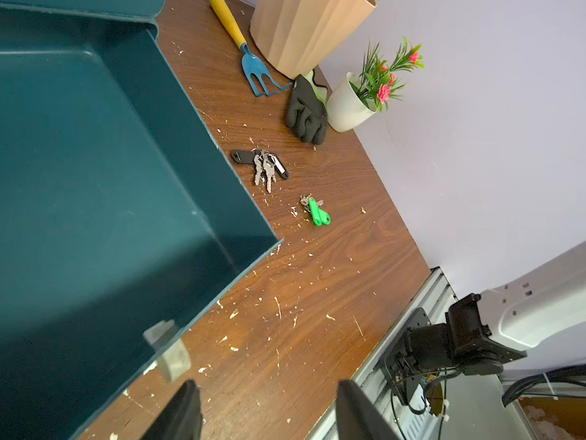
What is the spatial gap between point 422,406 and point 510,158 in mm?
485

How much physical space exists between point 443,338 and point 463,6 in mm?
586

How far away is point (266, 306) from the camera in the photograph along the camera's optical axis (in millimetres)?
314

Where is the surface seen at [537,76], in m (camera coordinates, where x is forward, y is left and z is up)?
(0.548, -0.443, 0.245)

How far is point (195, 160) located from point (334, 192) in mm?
343

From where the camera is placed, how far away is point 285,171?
44.7 cm

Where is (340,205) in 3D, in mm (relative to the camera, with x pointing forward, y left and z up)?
(525, -88, 23)

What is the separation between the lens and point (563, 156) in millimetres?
556

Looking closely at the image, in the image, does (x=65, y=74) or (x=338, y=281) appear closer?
(x=65, y=74)

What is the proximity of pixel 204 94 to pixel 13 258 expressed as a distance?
1.041 feet

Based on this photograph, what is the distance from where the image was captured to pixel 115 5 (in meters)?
0.164

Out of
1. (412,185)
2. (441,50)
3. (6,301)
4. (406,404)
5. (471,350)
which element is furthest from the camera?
(412,185)

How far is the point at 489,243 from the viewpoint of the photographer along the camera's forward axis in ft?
2.124

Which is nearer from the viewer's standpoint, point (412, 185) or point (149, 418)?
point (149, 418)

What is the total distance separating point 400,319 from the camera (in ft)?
1.629

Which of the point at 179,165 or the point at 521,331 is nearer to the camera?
the point at 179,165

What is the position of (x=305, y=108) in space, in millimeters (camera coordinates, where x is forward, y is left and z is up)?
(539, -22, 203)

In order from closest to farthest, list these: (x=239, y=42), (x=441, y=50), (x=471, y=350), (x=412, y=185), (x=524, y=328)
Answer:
(x=524, y=328)
(x=471, y=350)
(x=239, y=42)
(x=441, y=50)
(x=412, y=185)

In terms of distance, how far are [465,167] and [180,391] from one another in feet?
2.336

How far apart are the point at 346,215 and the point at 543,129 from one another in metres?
0.399

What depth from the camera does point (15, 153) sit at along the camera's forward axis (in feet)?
0.534

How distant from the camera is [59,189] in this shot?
17.3cm

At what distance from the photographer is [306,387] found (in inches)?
12.03
